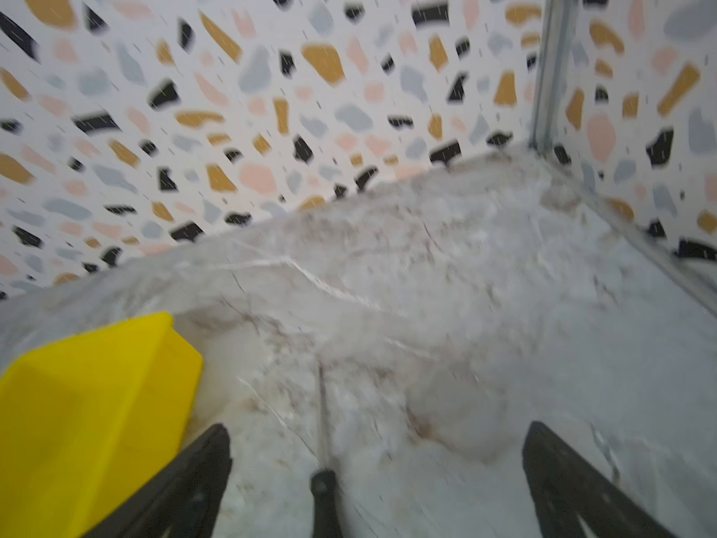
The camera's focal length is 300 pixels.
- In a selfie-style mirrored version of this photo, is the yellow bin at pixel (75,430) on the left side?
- No
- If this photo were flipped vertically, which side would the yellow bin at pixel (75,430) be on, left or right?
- Left
